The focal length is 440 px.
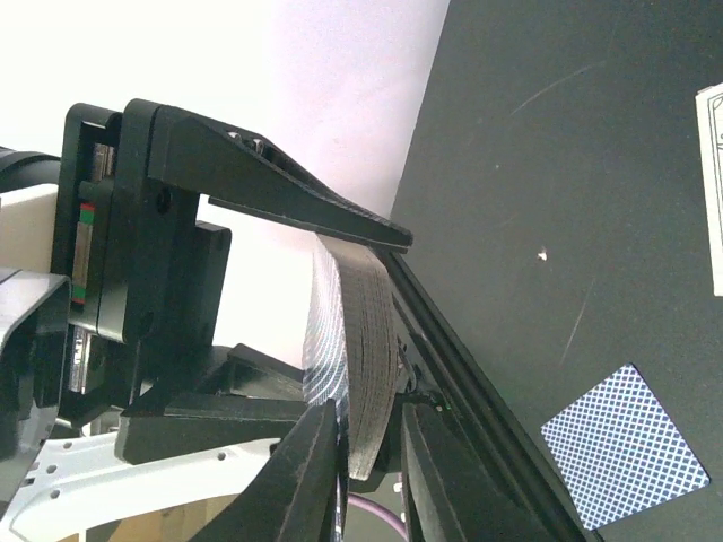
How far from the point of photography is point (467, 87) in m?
0.398

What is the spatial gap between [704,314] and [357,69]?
1.449 feet

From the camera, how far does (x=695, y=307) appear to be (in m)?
0.205

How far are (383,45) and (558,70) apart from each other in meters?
0.277

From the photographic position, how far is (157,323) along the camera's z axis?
0.140 m

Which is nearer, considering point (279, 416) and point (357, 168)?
point (279, 416)

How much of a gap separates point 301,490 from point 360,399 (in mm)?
48

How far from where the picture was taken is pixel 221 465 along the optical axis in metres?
0.313

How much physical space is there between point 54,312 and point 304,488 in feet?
0.274

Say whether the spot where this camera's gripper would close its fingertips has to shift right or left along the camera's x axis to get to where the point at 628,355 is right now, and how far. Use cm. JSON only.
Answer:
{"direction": "right", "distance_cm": 14.4}

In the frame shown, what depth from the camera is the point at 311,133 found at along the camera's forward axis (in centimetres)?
54.8

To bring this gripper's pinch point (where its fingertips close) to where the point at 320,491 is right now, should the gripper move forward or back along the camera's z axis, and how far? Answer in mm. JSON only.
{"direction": "back", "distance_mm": 27}

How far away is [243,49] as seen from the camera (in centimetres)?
47.8

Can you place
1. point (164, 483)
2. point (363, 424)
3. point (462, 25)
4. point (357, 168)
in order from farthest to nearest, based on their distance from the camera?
point (357, 168)
point (462, 25)
point (164, 483)
point (363, 424)

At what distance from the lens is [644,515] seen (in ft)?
0.733

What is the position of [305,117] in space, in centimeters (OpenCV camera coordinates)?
(-6.2, -18.8, 53.6)

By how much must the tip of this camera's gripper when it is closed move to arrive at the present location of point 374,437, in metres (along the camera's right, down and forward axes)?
(0.002, 0.007, 0.013)

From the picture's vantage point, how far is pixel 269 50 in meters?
0.486

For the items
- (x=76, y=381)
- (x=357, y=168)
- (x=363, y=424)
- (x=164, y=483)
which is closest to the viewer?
(x=363, y=424)

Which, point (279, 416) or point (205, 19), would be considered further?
point (205, 19)

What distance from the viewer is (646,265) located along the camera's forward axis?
0.751 ft

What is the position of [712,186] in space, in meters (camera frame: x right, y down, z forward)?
(0.149, -0.036, 0.183)

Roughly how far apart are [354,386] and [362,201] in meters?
0.529

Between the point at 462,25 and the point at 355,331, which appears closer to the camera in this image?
the point at 355,331

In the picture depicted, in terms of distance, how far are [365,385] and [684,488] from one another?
0.646ft

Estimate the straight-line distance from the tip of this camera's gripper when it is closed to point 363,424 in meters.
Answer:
0.011

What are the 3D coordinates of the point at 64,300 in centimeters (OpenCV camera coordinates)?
(-7.2, 0.7, 10.7)
